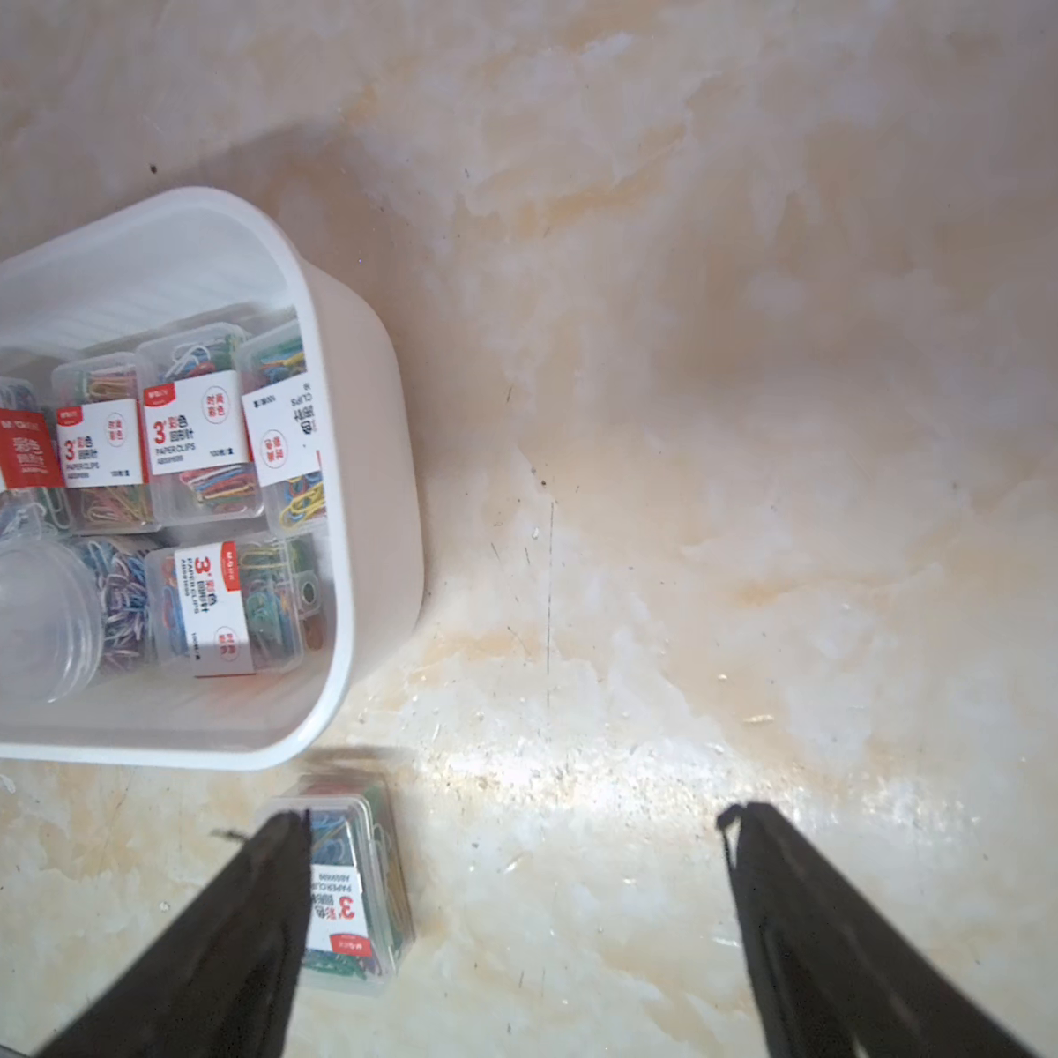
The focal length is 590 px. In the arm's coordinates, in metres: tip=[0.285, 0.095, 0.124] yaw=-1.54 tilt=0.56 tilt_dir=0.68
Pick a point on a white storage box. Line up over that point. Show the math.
White storage box: pixel (189, 255)
Spot straight below the gripper: (639, 672)
Offset right in the picture ≈ -0.143 m
Offset up in the picture ≈ 0.131 m
Picture right, in the arm's axes = (cos(yaw), sin(yaw)) = (cos(-1.54), sin(-1.54)) = (0.031, -1.000)
Picture up, in the arm's axes = (-sin(yaw), cos(yaw)) = (1.000, 0.031)
Move = offset right × picture right + offset up × picture up = -0.143 × (0.031, -1.000) + 0.131 × (1.000, 0.031) = (0.127, 0.147) m
New position = tip + move = (0.285, 0.095) + (0.127, 0.147) = (0.412, 0.242) m
Length of the move = √(0.127² + 0.147²) = 0.194 m
Lined up already (within 0.02 m)? 0.194 ≥ 0.02, so no
